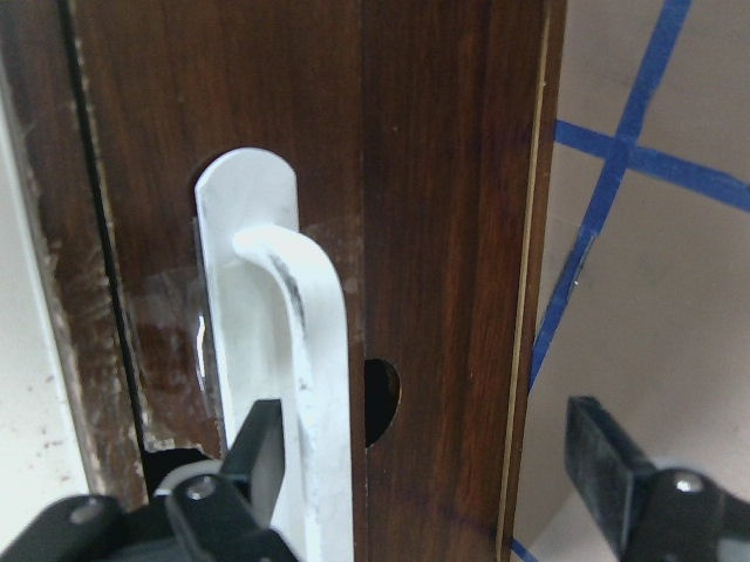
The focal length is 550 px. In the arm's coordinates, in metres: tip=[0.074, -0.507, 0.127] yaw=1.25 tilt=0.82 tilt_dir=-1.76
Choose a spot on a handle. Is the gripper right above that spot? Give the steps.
Handle: at (293, 353)
Spot straight below the gripper: (627, 304)
Error right in the image ~ -0.009 m
Error up in the image ~ 0.028 m (measured parallel to the ground, though from here the point appears below the landing spot)
Image right, in the arm's axes = (cos(yaw), sin(yaw)) = (cos(1.25), sin(1.25)) = (0.315, 0.949)
Image up, in the arm's axes = (-sin(yaw), cos(yaw)) = (-0.949, 0.315)
Move = error right * image right + error up * image up = -0.009 * (0.315, 0.949) + 0.028 * (-0.949, 0.315) = (-0.029, 0.000) m
New position = tip + move = (0.074, -0.507) + (-0.029, 0.000) = (0.045, -0.507) m
Distance to move = sqrt((-0.029)**2 + 0.000**2) = 0.029 m
Lined up (within 0.02 m)? 0.029 >= 0.02, so no
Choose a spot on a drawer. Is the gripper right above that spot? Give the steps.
Drawer: at (447, 235)
Spot straight below the gripper: (627, 304)
Error right in the image ~ -0.042 m
Error up in the image ~ 0.037 m
Image right, in the arm's axes = (cos(yaw), sin(yaw)) = (cos(1.25), sin(1.25)) = (0.315, 0.949)
Image up, in the arm's axes = (-sin(yaw), cos(yaw)) = (-0.949, 0.315)
Move = error right * image right + error up * image up = -0.042 * (0.315, 0.949) + 0.037 * (-0.949, 0.315) = (-0.048, -0.028) m
New position = tip + move = (0.074, -0.507) + (-0.048, -0.028) = (0.026, -0.535) m
Distance to move = sqrt((-0.048)**2 + (-0.028)**2) = 0.056 m
Lined up (within 0.02 m)? 0.056 >= 0.02, so no
